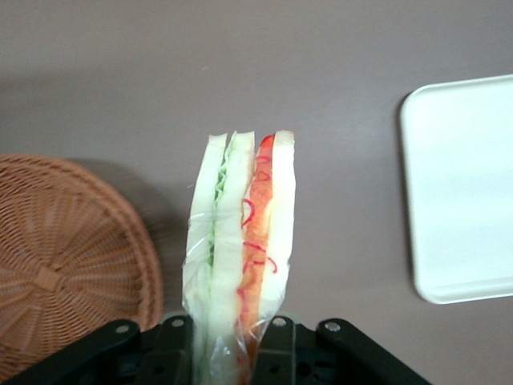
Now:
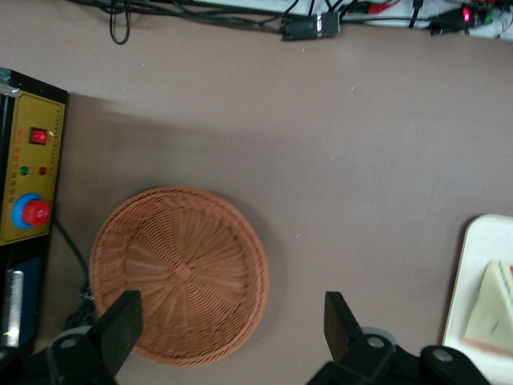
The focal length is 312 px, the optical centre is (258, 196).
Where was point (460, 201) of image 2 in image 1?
[384, 81]
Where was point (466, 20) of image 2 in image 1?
out of view
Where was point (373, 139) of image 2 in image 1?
[250, 29]
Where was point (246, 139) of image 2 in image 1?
[84, 75]
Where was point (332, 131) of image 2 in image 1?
[194, 32]
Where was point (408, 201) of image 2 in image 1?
[319, 99]
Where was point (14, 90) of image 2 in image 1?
out of view
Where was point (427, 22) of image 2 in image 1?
out of view
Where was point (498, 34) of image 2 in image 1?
out of view
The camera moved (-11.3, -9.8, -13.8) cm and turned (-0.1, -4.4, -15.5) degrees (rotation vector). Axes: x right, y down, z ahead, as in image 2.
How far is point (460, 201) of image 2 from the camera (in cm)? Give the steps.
Match in image 1: (384, 81)
Lens distortion: small
Without the rotation = (384, 81) rotated by (0.1, 4.4, 15.5) degrees = (440, 119)
Shift in y = 119 - 201 = -82 px
Pixels from centre = 119 - 196 = -77 px
Depth = (focal length × move down - pixels from centre × move ahead) / shift = (312 × (-9.8) - (-77) × (-13.8)) / (-82) = (-3057.6 - 1062.6) / (-82) = -4120.2 / (-82) = 50.2 cm
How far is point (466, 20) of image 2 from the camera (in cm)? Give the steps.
Match in image 1: out of view, so can't triangulate
Depth by eye ≈ 46.4 cm
